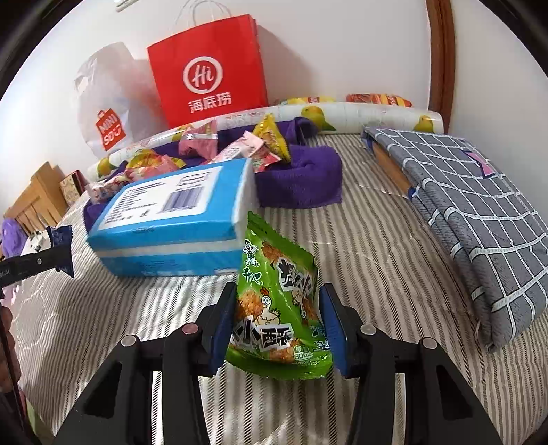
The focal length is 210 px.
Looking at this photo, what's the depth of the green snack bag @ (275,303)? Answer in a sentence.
Relative to the camera, the green snack bag @ (275,303) sits at a depth of 92 mm.

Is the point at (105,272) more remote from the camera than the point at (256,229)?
Yes

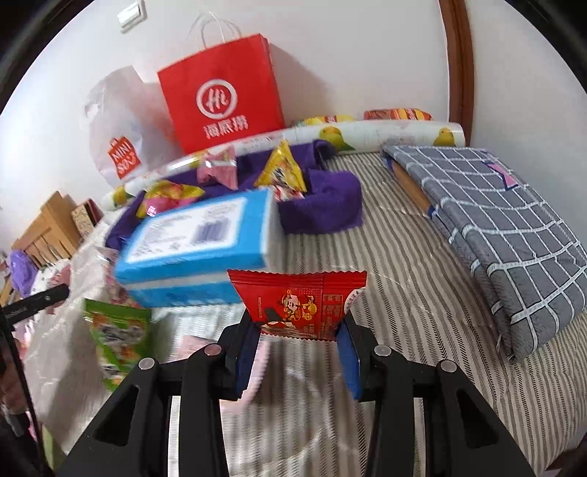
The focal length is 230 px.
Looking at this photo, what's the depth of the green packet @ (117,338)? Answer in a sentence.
Relative to the camera, the green packet @ (117,338) sits at a depth of 125 mm.

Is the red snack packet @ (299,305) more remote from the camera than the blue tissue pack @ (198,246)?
No

